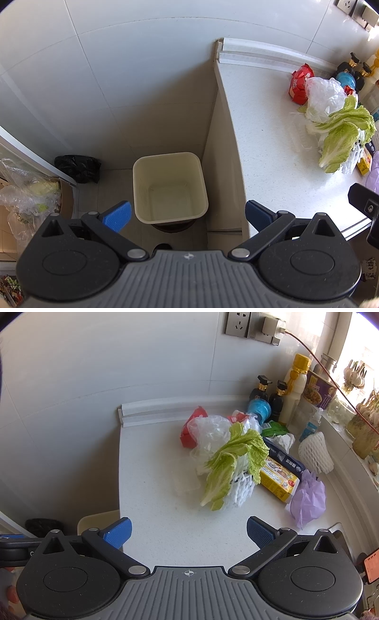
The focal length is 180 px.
- If I'm looking through this camera, how far away is point (111, 409) in centimeters? Tell me briefly.
- Roughly 43.7 cm.
- If I'm looking through this camera, how far away is the foam fruit sleeve located at (315, 452) in centimeters? Tell me briefly.
- Roughly 38.8 cm.
- If I'm looking through this camera, how far away is point (204, 439) in centimeters? Tell me briefly.
- Roughly 35.1 cm.
- If I'm looking through this camera, how far away is point (154, 470) in centimeters? Tell me briefly.
- Roughly 38.8 cm.
- If I'm looking through this camera, how far away is point (229, 452) in centimeters? Tell me briefly.
- Roughly 30.5 cm.
- If I'm looking through this camera, how far away is point (244, 451) in centimeters? Tell me briefly.
- Roughly 28.1 cm.
- does point (101, 486) sit further than 200 cm away from the lens
- No.
- What's the range from the camera to point (281, 344) in centimeters? Answer in a sentence.
- It's roughly 36.2 cm from the lens.
